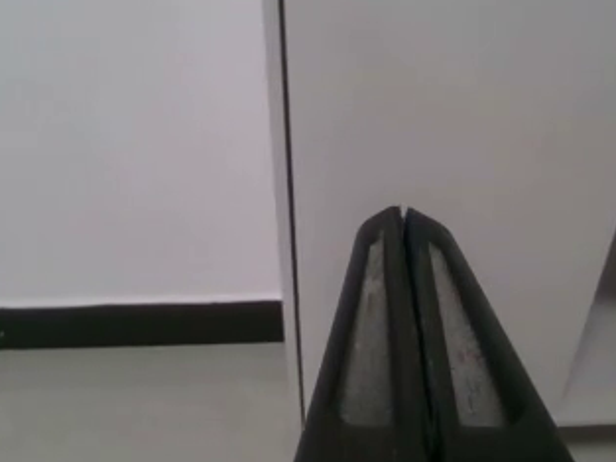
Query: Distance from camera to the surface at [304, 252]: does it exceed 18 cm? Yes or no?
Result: yes
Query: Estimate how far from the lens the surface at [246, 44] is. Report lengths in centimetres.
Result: 60.2 cm
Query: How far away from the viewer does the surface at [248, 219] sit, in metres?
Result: 0.710 m
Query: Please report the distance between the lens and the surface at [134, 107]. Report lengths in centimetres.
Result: 63.7 cm
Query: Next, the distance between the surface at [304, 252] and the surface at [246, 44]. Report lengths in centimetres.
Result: 26.2 cm
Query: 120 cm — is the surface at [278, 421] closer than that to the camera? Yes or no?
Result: yes
